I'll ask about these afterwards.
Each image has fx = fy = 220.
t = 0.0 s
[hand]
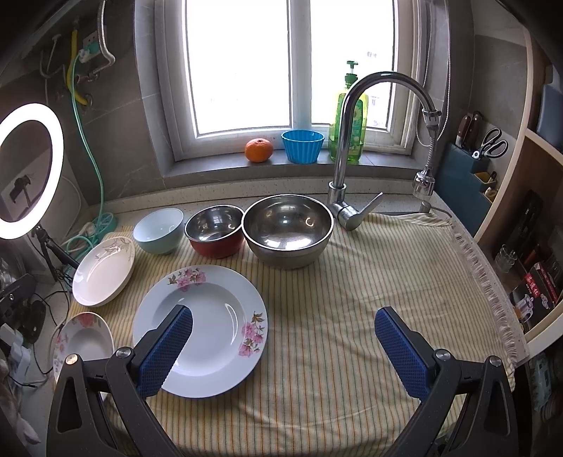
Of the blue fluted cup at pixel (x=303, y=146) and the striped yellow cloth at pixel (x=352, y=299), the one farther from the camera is the blue fluted cup.
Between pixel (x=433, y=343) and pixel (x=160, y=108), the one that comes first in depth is pixel (x=433, y=343).
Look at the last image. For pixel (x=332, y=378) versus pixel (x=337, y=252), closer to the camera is pixel (x=332, y=378).
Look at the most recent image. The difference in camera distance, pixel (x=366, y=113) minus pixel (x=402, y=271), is 10.2 cm.
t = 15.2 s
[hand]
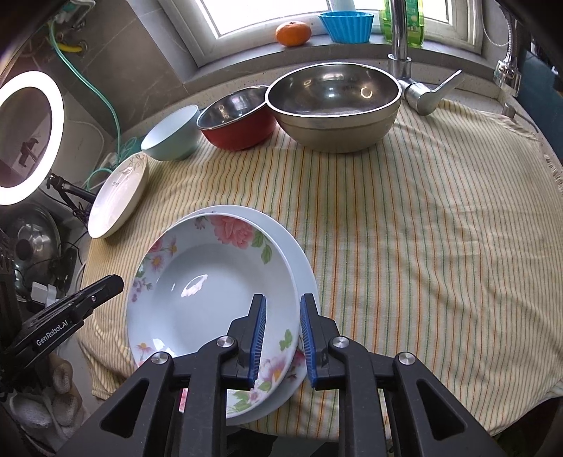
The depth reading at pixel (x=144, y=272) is 19.3 cm.
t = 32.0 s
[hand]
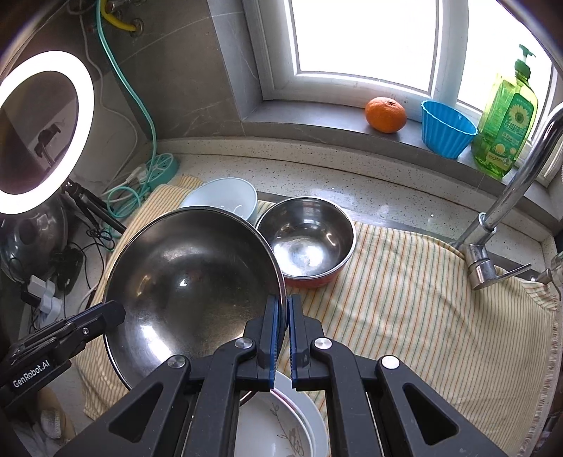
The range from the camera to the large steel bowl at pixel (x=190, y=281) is 16.3 cm.
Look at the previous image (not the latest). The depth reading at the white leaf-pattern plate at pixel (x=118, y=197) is 33.2 cm.
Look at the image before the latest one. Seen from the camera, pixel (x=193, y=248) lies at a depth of 20.0 cm.
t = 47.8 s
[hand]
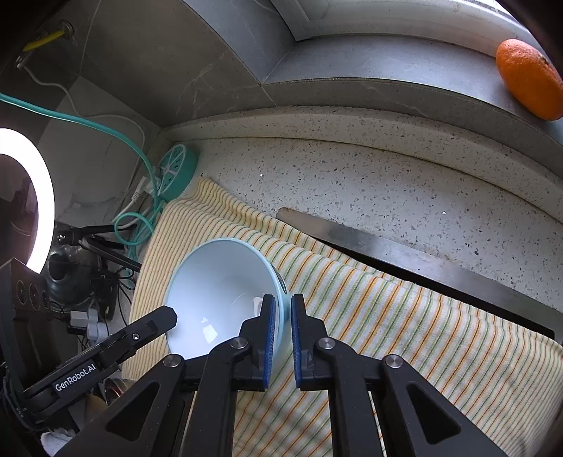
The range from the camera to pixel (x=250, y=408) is 15.8 cm.
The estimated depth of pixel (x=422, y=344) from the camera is 11.9 cm.
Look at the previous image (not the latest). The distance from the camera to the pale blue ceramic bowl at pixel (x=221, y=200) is 30.3 cm.
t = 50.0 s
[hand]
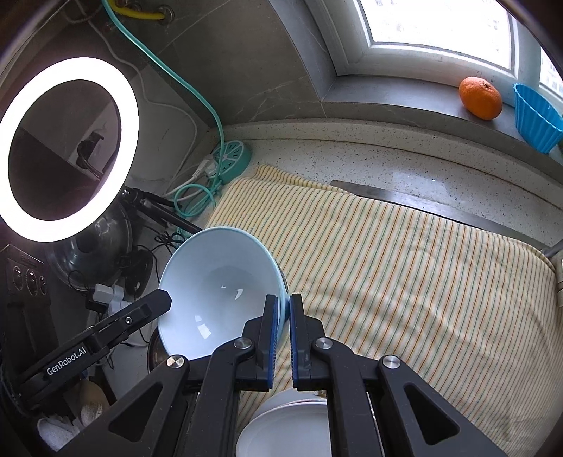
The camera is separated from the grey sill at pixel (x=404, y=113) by 25.4 cm.
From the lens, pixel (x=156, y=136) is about 41.6 cm away.
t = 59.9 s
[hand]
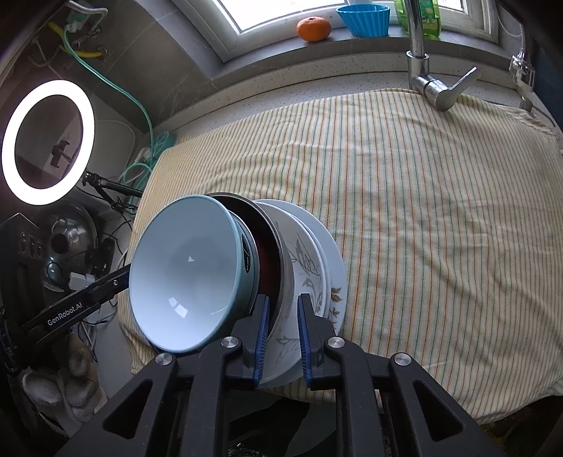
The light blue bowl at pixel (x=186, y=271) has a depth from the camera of 15.0 cm.
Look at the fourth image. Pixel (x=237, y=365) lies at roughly 6.8 cm from the camera.
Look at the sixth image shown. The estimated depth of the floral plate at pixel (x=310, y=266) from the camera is 18.9 cm.
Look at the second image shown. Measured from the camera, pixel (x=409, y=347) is 13.9 cm away.
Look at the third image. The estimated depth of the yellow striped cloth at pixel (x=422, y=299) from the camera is 22.7 cm.
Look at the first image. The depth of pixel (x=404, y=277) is 34.0 cm.
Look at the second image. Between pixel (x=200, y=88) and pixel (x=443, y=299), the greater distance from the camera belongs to pixel (x=200, y=88).
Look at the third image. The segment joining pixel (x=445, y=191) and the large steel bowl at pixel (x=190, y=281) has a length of 43.5 cm.
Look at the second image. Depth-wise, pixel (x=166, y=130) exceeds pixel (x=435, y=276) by 14.8 cm.
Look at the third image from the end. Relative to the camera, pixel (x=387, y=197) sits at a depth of 18.9 cm.
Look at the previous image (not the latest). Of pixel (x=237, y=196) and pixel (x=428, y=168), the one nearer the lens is pixel (x=428, y=168).
